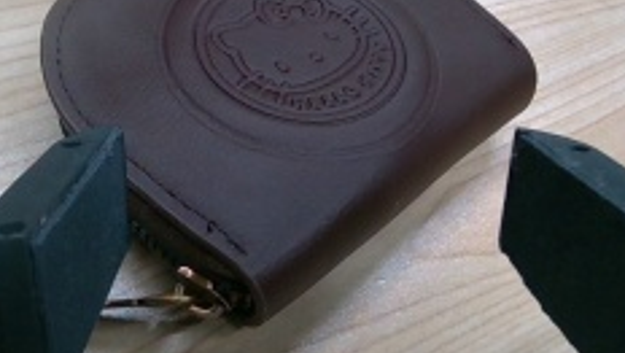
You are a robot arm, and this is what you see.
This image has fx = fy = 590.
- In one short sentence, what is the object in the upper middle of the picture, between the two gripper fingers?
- It is a dark brown wallet or pouch with a zipper.
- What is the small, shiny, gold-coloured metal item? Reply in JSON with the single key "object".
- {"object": "zipper pull"}
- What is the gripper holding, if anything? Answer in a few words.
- Nothing; its jaws are open.
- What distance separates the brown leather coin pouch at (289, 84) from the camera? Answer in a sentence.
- I'd estimate 128 mm.
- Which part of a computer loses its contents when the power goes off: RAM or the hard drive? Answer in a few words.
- The RAM.
